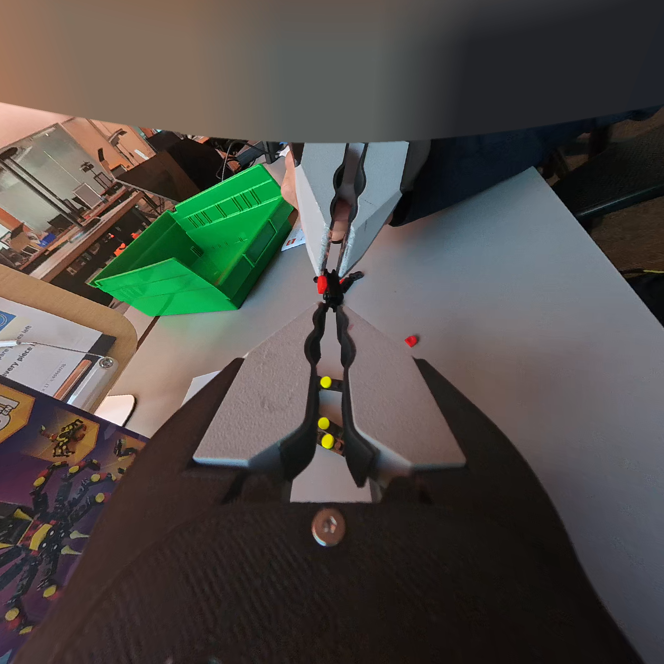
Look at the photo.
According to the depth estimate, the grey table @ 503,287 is 21.2 cm from the camera.
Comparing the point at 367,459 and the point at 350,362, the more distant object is the point at 350,362.
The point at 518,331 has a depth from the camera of 18.5 cm.
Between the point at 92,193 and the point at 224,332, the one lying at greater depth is the point at 92,193.
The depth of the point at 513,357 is 17.7 cm.
